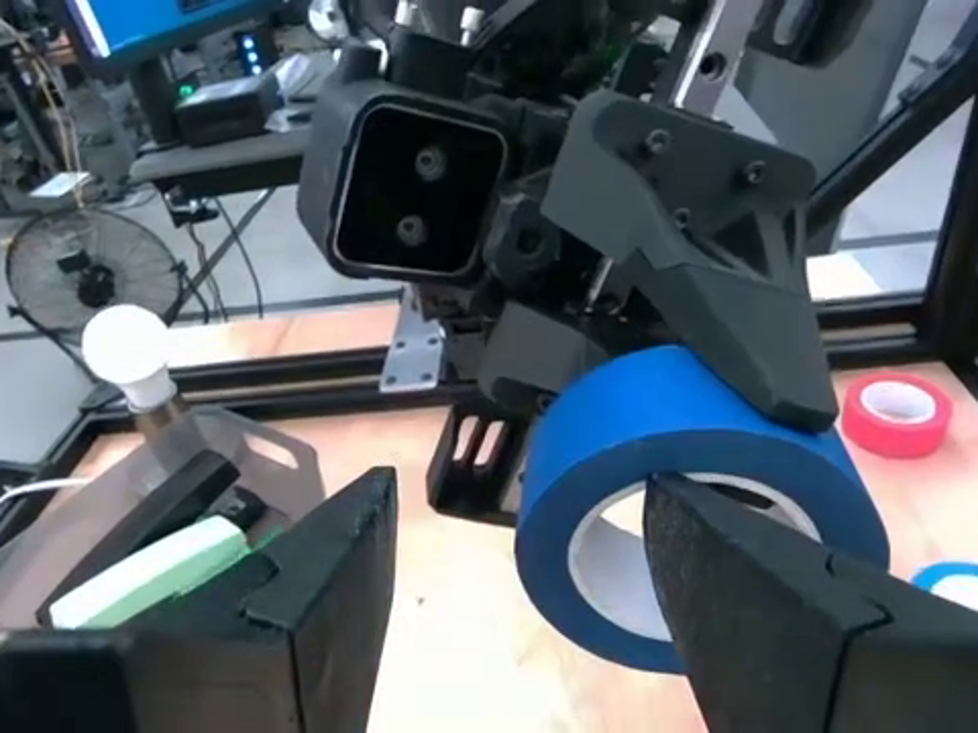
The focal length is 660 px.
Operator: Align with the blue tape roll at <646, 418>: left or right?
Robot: right
